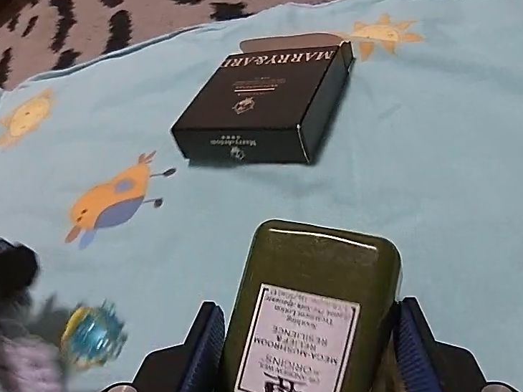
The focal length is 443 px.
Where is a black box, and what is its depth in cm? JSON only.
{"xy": [267, 114], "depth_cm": 19.8}
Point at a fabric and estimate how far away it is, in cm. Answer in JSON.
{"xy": [19, 357], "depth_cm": 13.6}
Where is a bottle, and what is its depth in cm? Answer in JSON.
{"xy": [306, 343], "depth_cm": 10.3}
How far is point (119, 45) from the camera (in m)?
0.37
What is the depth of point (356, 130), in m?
0.20
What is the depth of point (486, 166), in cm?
17.2
